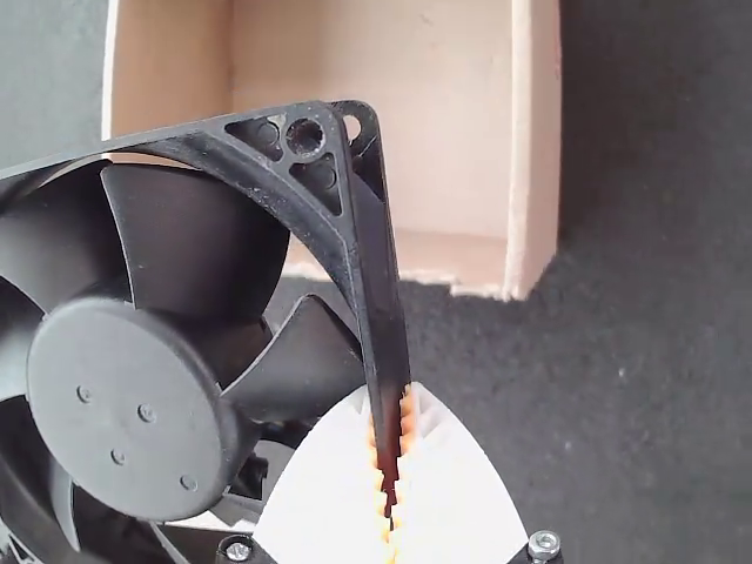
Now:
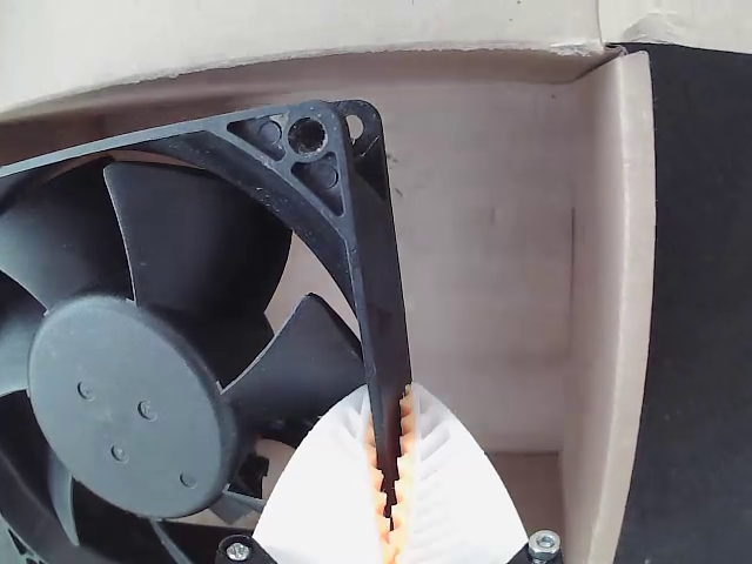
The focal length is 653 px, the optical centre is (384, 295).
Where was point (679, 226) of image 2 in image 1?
[627, 78]
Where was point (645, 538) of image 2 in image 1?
[618, 347]
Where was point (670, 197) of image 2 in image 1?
[619, 58]
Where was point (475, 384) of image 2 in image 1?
[477, 189]
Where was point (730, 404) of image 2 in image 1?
[681, 225]
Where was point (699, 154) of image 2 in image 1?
[640, 30]
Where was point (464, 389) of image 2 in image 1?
[469, 193]
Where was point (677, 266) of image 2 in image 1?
[627, 107]
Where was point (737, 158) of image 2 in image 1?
[671, 34]
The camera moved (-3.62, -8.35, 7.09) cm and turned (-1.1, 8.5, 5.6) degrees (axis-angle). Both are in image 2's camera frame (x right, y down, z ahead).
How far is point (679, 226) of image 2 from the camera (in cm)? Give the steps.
In image 1: (627, 78)
Lens distortion: too large to triangulate
Estimated depth: about 18.4 cm
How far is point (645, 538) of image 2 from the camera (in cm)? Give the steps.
In image 1: (618, 347)
Lens distortion: too large to triangulate
Estimated depth: about 21.3 cm
